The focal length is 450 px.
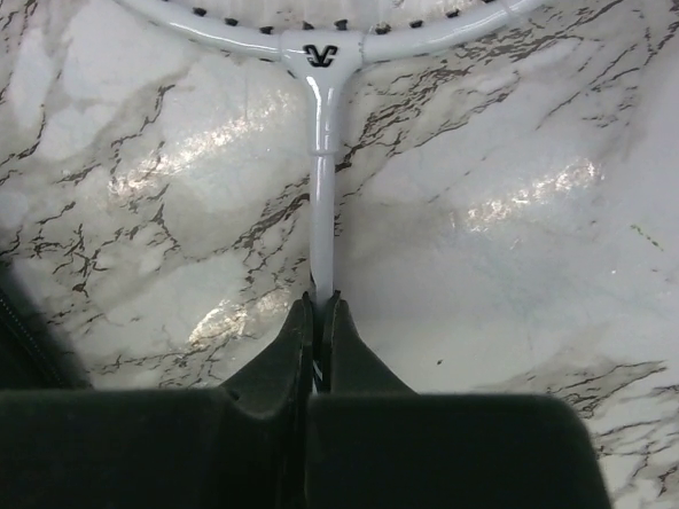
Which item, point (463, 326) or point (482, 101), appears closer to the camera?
point (482, 101)

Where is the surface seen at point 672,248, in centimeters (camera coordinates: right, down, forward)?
(10.2, -0.2, 13.5)

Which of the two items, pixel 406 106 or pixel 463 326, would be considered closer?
pixel 406 106

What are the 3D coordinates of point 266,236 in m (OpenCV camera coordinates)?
(-0.023, -0.006, 0.144)

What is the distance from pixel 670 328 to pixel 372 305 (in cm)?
9.8

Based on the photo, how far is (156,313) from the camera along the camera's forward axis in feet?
0.52

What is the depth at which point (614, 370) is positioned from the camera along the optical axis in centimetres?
15.2

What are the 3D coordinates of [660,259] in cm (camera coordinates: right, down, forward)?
(9.9, 0.2, 13.7)

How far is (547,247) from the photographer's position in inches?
5.44

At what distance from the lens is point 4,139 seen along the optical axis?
5.46 inches

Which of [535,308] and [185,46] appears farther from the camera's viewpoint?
[535,308]

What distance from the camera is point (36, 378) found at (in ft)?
0.53

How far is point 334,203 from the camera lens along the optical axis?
5.28 inches

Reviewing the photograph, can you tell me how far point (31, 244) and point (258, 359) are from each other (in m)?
0.11

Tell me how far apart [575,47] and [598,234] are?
2.15 inches

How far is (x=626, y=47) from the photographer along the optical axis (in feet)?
0.38

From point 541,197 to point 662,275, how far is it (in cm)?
4.8

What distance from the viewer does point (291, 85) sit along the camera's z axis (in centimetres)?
12.7

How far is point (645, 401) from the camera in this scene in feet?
0.51

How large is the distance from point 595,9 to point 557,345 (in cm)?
10.1

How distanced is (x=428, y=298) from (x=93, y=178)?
0.373 feet
